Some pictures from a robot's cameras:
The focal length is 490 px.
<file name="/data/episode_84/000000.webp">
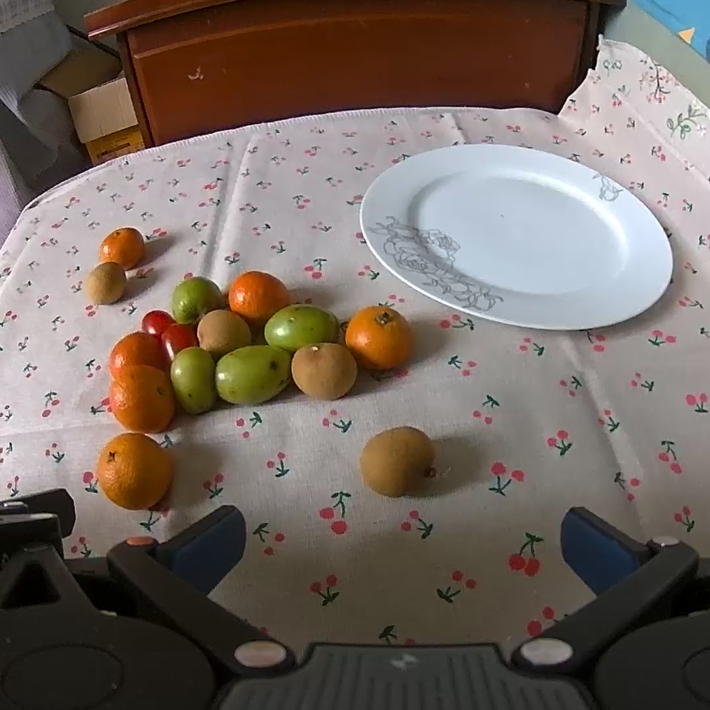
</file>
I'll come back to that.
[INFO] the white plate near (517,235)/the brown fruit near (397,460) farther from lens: white plate
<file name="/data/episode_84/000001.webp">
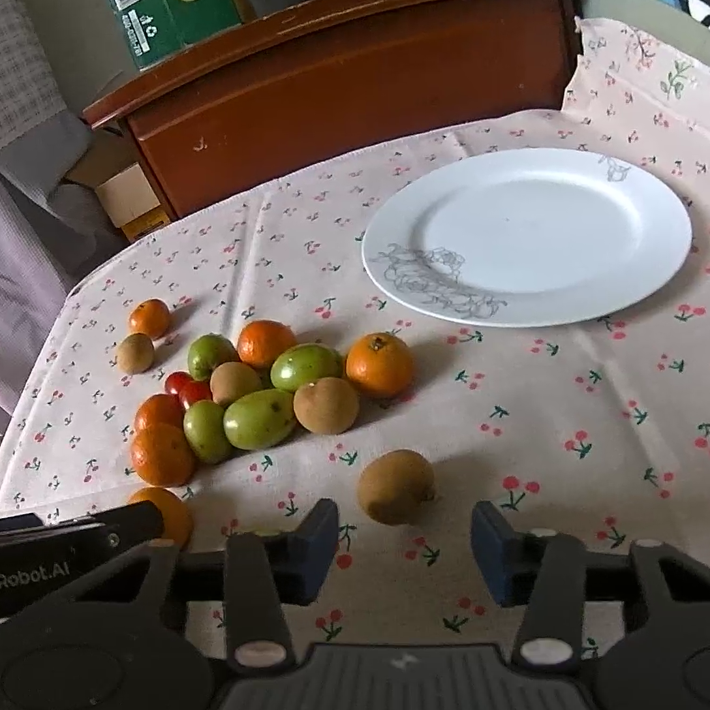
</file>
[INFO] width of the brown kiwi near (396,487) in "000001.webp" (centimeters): 3.0
